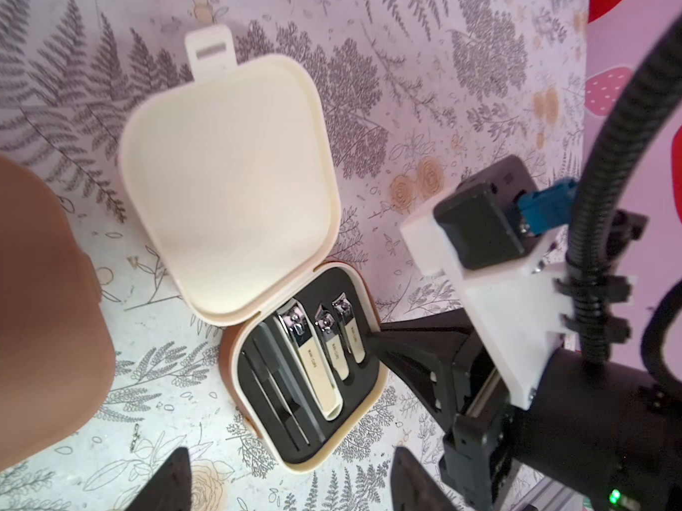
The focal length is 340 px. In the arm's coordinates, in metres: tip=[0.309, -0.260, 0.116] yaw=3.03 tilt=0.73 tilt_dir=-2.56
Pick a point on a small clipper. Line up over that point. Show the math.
Small clipper: at (342, 304)
Going straight down, the gripper lands at: (190, 368)
Offset right in the picture ≈ 0.094 m
Offset up in the picture ≈ 0.026 m
Picture right, in the arm's axes = (cos(yaw), sin(yaw)) = (cos(3.03), sin(3.03)) = (-0.994, 0.111)
Picture up, in the arm's axes = (-sin(yaw), cos(yaw)) = (-0.111, -0.994)
Move = offset right × picture right + offset up × picture up = 0.094 × (-0.994, 0.111) + 0.026 × (-0.111, -0.994) = (-0.096, -0.015) m
New position = tip + move = (0.309, -0.260) + (-0.096, -0.015) = (0.213, -0.275) m
Distance to move = √((-0.096)² + (-0.015)²) = 0.097 m
Lined up before the move (within 0.02 m)? 0.097 ≥ 0.02, so no
